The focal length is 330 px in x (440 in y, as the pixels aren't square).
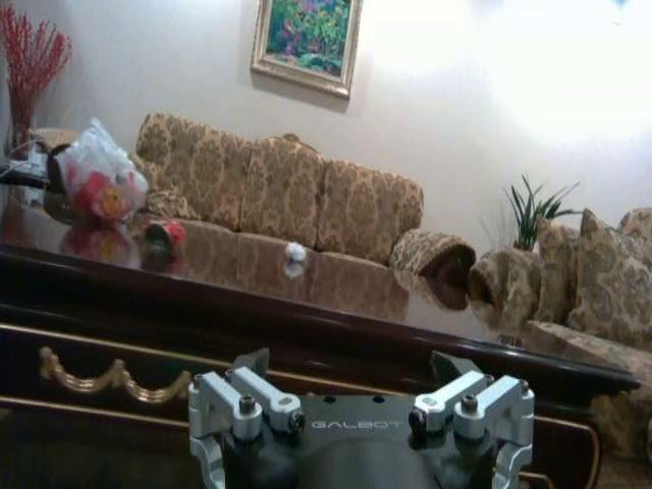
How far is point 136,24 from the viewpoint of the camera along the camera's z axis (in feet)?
7.89

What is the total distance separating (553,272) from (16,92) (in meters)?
3.24

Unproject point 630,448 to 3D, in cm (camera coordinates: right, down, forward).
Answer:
(86.4, 43.1, 95.1)

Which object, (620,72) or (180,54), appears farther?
(620,72)

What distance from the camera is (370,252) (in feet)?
7.58

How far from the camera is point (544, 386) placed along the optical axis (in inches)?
25.12

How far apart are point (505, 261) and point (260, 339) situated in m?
1.41

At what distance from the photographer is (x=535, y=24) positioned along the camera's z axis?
269.8cm

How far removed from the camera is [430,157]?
8.883 feet

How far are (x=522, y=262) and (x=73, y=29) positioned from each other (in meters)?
3.11

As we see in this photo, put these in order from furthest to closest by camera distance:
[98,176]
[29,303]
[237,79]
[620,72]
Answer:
[620,72] → [237,79] → [98,176] → [29,303]

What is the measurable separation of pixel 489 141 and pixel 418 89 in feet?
2.26

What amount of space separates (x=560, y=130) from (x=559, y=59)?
437 mm

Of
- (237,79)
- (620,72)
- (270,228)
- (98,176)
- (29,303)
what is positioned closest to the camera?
(29,303)

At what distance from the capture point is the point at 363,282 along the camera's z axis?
88.2 cm

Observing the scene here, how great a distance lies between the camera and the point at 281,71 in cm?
253.1

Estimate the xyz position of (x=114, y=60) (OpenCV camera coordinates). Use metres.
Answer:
(-1.574, -1.034, 2.405)

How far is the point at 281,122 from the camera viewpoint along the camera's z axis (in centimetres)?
257.0

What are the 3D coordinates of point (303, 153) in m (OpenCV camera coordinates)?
(-0.189, -0.510, 2.351)

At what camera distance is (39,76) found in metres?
2.24

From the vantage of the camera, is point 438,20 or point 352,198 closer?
point 352,198

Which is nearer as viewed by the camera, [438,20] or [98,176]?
[98,176]

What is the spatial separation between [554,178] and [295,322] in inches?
120.39
